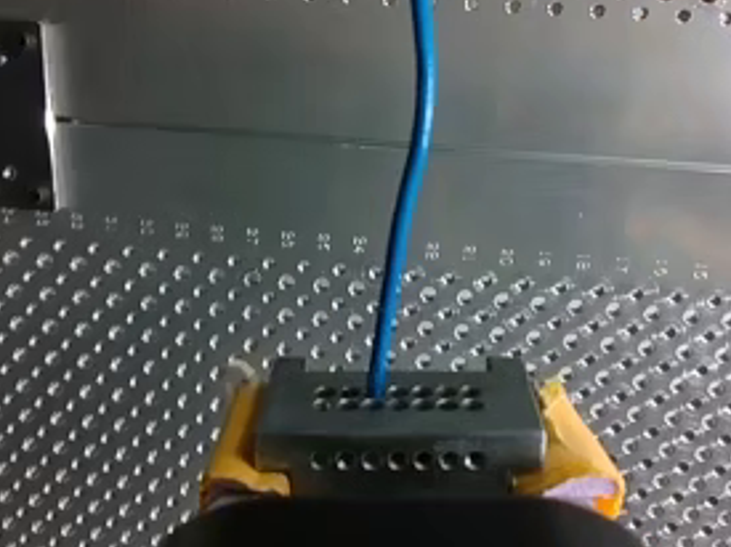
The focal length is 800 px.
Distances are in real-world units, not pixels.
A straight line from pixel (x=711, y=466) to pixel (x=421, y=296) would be 190 mm long.
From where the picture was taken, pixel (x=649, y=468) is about 451 mm away.
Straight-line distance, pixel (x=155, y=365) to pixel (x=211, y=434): 54 mm.
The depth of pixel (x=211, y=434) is 484 mm.
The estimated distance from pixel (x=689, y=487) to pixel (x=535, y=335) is 127 mm.
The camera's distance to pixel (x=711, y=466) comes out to 445 mm.
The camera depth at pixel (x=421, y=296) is 440 mm.
